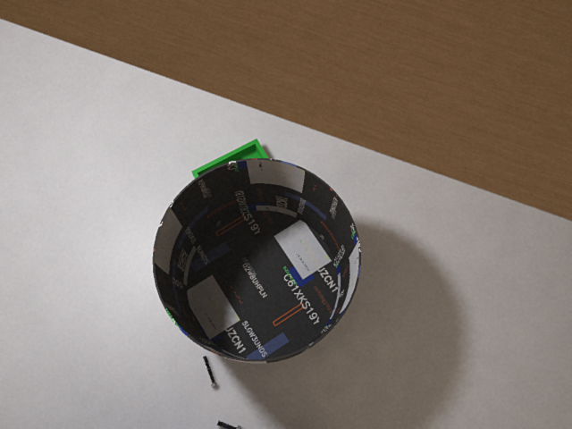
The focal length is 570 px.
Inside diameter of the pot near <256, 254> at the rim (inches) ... 6
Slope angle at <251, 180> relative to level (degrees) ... 88
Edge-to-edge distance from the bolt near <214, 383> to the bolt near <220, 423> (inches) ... 1
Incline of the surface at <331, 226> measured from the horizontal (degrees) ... 87
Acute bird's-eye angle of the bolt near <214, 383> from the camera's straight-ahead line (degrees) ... 22
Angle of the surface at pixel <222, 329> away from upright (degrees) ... 90
